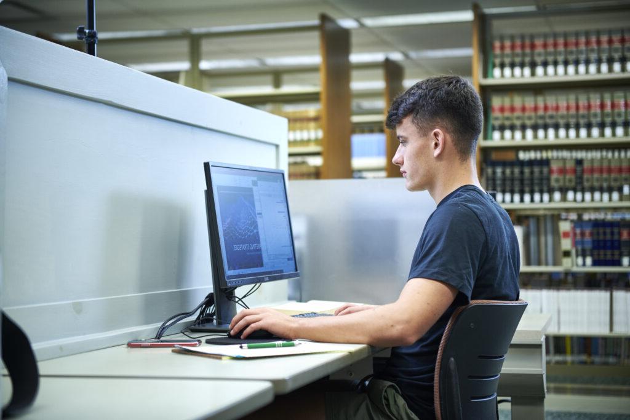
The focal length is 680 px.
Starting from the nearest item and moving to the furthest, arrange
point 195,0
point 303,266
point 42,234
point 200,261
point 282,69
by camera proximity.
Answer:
point 42,234
point 200,261
point 303,266
point 195,0
point 282,69

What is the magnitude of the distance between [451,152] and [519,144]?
3.20 m

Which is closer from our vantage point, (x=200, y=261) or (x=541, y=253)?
(x=200, y=261)

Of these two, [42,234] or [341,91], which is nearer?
[42,234]

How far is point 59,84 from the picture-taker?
52.3 inches

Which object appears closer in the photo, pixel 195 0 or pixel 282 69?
pixel 195 0

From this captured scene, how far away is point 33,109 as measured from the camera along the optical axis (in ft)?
4.19

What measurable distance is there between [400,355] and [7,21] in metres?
5.81

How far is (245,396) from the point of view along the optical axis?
2.99ft

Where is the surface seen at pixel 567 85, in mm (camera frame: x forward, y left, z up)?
(4727, -1762, 871)

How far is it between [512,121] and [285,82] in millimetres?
3806

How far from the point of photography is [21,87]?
1249 mm

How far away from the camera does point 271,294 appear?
227cm

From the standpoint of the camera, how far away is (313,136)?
543 cm

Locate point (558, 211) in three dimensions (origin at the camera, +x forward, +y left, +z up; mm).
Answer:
(4781, -1717, -13)

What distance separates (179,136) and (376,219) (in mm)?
812

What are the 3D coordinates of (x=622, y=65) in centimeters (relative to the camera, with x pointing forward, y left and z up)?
(458, -208, 98)

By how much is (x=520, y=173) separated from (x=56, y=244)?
3831 millimetres

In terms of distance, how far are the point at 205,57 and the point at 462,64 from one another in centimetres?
283

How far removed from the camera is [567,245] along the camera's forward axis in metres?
4.59

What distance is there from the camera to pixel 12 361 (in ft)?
2.90

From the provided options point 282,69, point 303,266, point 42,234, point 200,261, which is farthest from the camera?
point 282,69

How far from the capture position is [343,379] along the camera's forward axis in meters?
1.66
